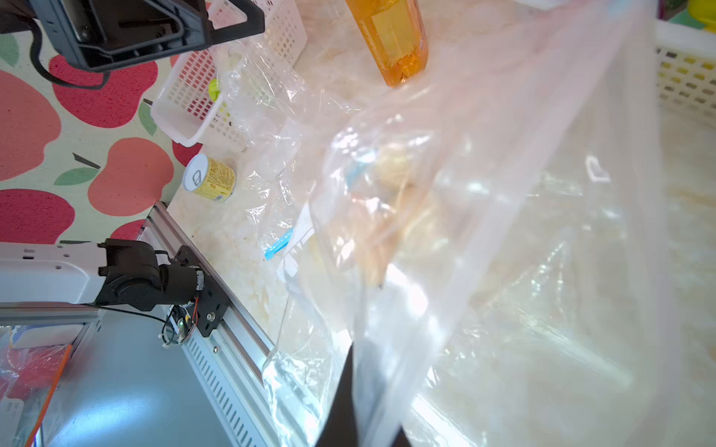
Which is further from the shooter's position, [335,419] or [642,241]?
[642,241]

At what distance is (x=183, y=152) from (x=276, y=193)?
39.1cm

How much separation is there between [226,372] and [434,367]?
320 millimetres

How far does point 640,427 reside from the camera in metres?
0.193

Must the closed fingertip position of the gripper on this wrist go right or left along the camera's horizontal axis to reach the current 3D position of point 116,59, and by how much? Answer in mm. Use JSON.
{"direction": "left", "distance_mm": 149}

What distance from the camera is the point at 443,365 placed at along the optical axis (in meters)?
0.261

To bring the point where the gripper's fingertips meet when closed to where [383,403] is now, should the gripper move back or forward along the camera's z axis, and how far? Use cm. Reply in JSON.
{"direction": "back", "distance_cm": 2.6}

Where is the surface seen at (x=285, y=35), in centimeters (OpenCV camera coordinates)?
(-14.4, -32.4, 48.2)

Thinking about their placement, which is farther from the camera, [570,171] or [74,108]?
[74,108]

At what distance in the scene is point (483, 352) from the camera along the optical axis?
0.818 ft

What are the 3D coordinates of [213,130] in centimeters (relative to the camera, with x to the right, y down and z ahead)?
(-26.3, -14.2, 44.9)

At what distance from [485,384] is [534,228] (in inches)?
6.01

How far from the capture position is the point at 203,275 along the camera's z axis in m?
0.463

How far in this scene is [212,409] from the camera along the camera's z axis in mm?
380

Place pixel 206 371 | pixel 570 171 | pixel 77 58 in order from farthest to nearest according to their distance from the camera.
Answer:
pixel 206 371 → pixel 570 171 → pixel 77 58

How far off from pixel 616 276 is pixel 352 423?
280 mm

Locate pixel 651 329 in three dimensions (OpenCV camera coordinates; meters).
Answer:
(0.238, 0.088, 0.204)

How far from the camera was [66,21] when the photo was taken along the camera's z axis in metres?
0.135

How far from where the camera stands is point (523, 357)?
235 mm

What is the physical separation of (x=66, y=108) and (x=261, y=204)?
418 millimetres

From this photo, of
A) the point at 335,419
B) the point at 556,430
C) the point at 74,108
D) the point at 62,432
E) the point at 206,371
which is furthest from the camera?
the point at 62,432

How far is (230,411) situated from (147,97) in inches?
24.36

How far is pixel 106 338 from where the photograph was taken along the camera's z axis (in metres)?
0.563

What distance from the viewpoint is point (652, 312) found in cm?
20.7

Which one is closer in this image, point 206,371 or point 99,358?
point 206,371

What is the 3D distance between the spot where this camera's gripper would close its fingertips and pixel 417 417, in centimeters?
22.5

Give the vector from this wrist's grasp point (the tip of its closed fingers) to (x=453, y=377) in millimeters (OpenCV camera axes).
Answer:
(94, 103, 159)
